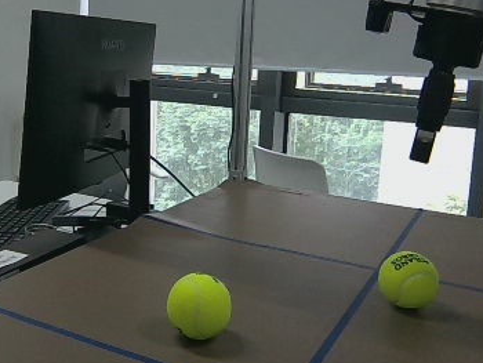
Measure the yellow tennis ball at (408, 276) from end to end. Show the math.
Physical span ≈ 6.4 cm
Opposite edges: (408, 251), (408, 307)
Span in the image = 307 − 251 = 56 px
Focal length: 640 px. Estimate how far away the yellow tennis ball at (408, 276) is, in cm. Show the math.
Distance = focal length × physical span / span in the image = 640 × 6.4 / 56 = 73.1 cm
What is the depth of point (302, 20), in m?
2.529
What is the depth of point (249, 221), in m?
1.109
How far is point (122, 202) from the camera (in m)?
1.363
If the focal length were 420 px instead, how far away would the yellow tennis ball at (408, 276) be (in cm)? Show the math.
Distance = focal length × physical span / span in the image = 420 × 6.4 / 56 = 48.0 cm
